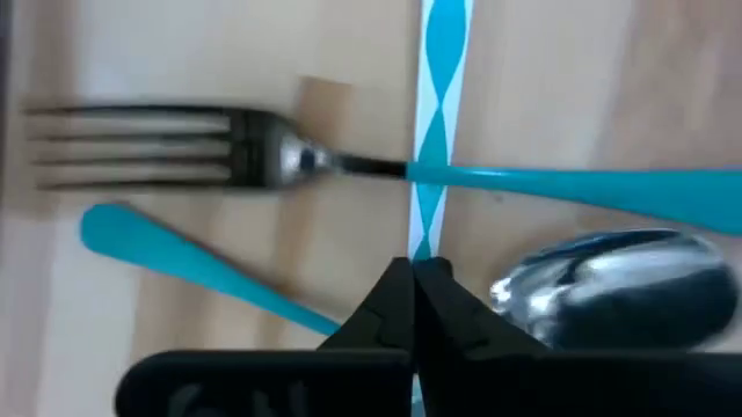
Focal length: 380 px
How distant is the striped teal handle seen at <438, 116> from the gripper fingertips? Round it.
about 4 cm
